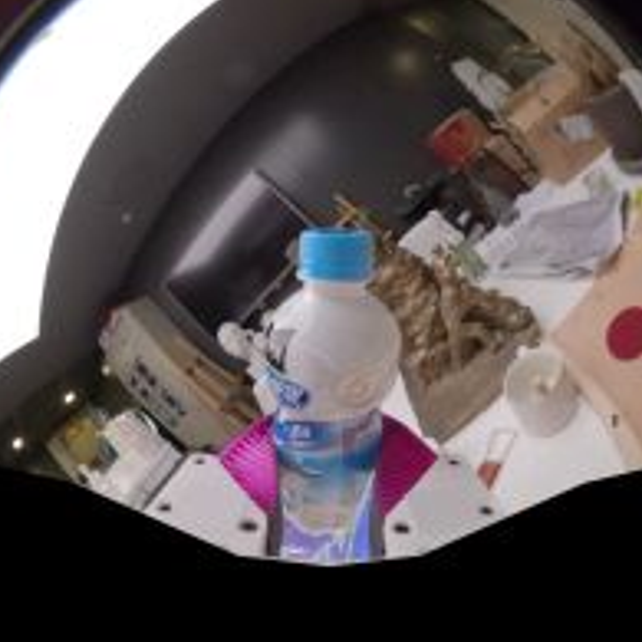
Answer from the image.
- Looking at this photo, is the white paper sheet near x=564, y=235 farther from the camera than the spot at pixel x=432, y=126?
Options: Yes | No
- No
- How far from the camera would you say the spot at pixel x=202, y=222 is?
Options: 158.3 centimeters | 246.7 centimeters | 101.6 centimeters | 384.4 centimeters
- 246.7 centimeters
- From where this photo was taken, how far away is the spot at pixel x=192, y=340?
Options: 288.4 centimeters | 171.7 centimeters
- 288.4 centimeters
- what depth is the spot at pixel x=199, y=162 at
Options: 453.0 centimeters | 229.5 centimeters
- 229.5 centimeters
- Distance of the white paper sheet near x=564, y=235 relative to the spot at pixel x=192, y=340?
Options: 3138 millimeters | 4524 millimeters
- 3138 millimeters
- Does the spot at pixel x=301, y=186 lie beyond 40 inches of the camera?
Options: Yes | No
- Yes
